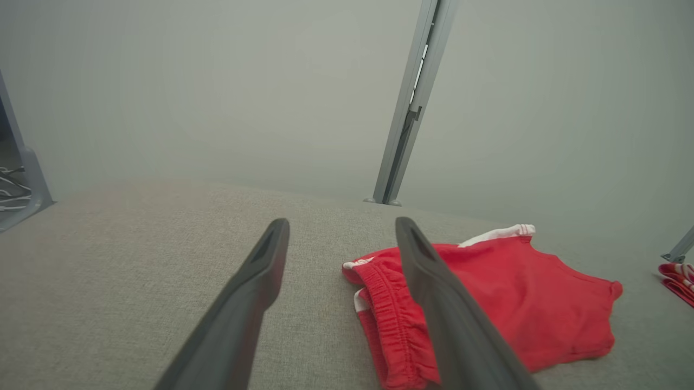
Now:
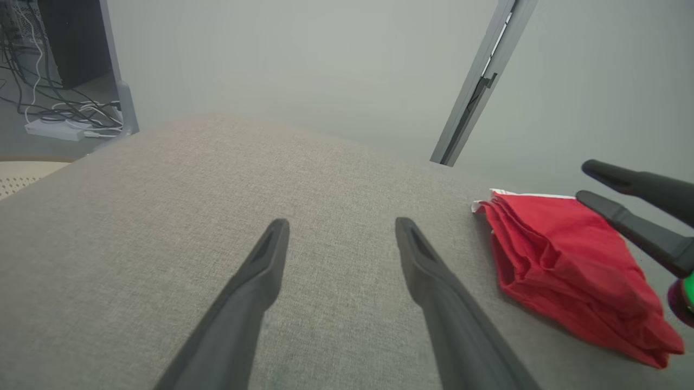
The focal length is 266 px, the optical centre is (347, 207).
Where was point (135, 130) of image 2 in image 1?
[47, 200]
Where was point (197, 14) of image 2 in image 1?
[104, 71]
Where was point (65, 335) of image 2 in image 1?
out of view
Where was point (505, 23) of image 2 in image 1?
[422, 58]
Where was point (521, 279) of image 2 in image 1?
hidden
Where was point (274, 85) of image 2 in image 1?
[201, 136]
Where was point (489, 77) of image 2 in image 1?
[415, 110]
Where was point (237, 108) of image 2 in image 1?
[162, 163]
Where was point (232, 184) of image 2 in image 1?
[125, 287]
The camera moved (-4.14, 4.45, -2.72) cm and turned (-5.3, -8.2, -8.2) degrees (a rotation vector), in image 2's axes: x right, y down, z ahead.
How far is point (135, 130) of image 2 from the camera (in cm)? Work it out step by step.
Same point in image 1: (47, 200)
Lens distortion: too large to triangulate
Estimated depth: about 86.9 cm
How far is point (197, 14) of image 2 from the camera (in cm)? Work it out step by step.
Same point in image 1: (104, 71)
Lens distortion: too large to triangulate
Estimated depth: about 63.7 cm
